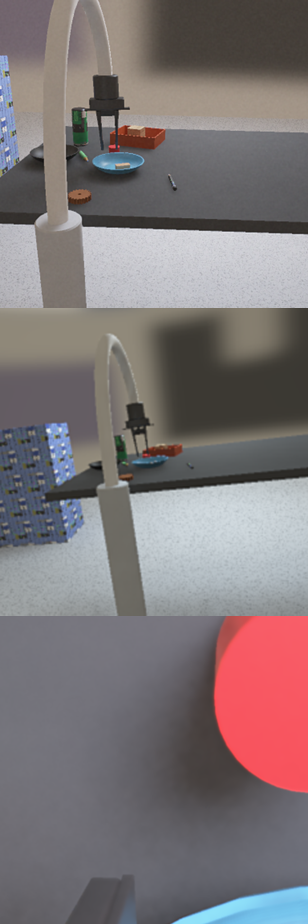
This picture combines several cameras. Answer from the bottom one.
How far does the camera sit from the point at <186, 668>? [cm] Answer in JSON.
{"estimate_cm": 13.1}
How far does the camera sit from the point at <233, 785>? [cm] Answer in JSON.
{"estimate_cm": 14.1}
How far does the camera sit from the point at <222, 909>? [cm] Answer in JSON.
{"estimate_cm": 12.1}
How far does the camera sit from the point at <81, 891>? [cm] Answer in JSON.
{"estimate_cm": 15.8}
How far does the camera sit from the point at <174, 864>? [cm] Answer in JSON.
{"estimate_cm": 15.2}
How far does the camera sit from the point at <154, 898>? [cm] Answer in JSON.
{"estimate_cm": 15.6}
